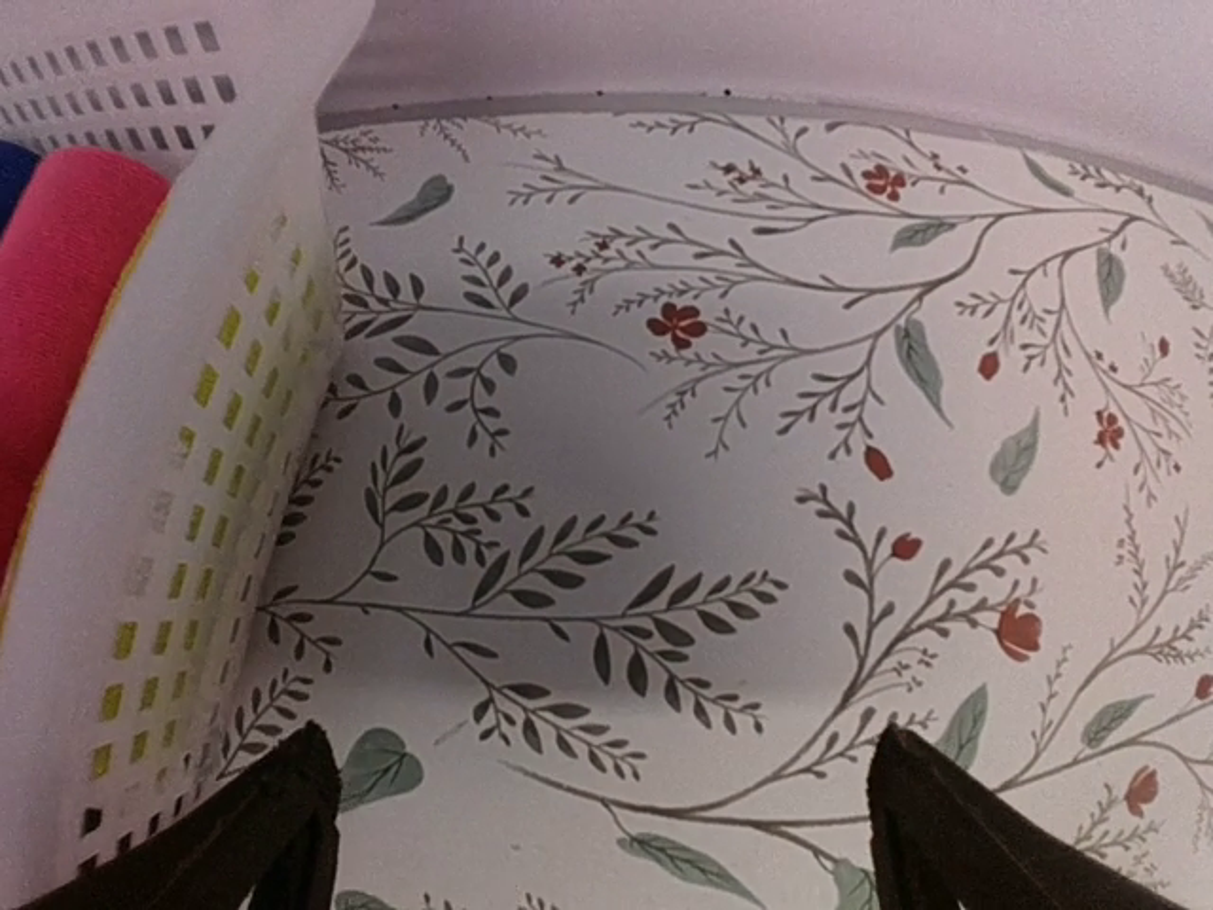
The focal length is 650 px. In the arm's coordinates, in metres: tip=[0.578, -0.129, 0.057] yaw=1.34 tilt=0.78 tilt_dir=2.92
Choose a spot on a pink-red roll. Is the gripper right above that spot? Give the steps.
Pink-red roll: at (69, 285)
Going straight down, the gripper lands at: (608, 736)
Gap right in the image ~ -0.117 m
Gap up in the image ~ 0.088 m
Image right, in the arm's axes = (cos(yaw), sin(yaw)) = (cos(1.34), sin(1.34)) = (0.229, 0.973)
Image up, in the arm's axes = (-sin(yaw), cos(yaw)) = (-0.973, 0.229)
Move = gap right * image right + gap up * image up = -0.117 * (0.229, 0.973) + 0.088 * (-0.973, 0.229) = (-0.112, -0.094) m
Goal = tip + move = (0.578, -0.129) + (-0.112, -0.094) = (0.466, -0.223) m
Distance to move = sqrt((-0.112)**2 + (-0.094)**2) = 0.146 m
Lined up (within 0.02 m)? 0.146 >= 0.02, so no
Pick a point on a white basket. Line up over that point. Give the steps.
White basket: at (169, 569)
Going straight down, the gripper lands at: (608, 736)
Gap right in the image ~ -0.077 m
Gap up in the image ~ 0.029 m
Image right, in the arm's axes = (cos(yaw), sin(yaw)) = (cos(1.34), sin(1.34)) = (0.229, 0.973)
Image up, in the arm's axes = (-sin(yaw), cos(yaw)) = (-0.973, 0.229)
Move = gap right * image right + gap up * image up = -0.077 * (0.229, 0.973) + 0.029 * (-0.973, 0.229) = (-0.046, -0.068) m
Goal = tip + move = (0.578, -0.129) + (-0.046, -0.068) = (0.532, -0.197) m
Distance to move = sqrt((-0.046)**2 + (-0.068)**2) = 0.082 m
Lined up already (within 0.02 m)? 0.082 >= 0.02, so no
